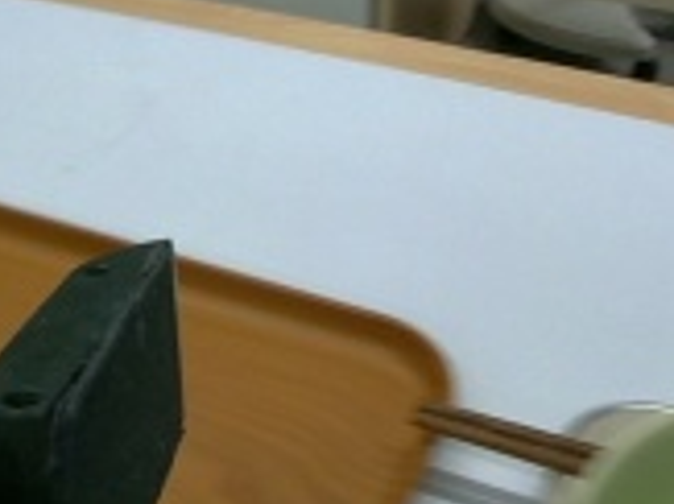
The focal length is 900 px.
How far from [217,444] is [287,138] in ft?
0.64

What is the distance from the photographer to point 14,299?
0.32 metres

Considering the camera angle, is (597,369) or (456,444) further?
(597,369)

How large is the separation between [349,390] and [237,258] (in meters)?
0.09

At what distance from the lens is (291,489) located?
9.91 inches

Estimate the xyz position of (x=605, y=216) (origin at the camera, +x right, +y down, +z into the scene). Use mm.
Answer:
(113, -15, 373)

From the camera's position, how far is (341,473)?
25.7cm

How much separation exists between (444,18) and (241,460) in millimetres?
1723

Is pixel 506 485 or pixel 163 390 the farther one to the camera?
pixel 506 485

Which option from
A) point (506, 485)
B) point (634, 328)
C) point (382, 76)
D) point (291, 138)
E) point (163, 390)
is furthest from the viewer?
point (382, 76)

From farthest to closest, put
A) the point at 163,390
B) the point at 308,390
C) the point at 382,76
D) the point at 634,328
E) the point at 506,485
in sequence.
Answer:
the point at 382,76 → the point at 634,328 → the point at 308,390 → the point at 506,485 → the point at 163,390

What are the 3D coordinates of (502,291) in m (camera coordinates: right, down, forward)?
(0.061, 0.015, 0.331)

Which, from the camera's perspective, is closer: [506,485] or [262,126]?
[506,485]

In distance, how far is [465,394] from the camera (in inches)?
11.34

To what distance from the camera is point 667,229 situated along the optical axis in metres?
0.37

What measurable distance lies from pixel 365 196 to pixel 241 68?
145 mm

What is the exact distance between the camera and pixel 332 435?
268 mm

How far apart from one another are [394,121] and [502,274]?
0.424 feet

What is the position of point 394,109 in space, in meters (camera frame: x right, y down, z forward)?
(0.030, -0.072, 0.453)

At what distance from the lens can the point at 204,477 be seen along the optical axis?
25.5 cm

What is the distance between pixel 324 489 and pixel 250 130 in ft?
0.74

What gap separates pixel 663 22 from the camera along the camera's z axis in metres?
2.01

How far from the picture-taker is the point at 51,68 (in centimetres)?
49.1
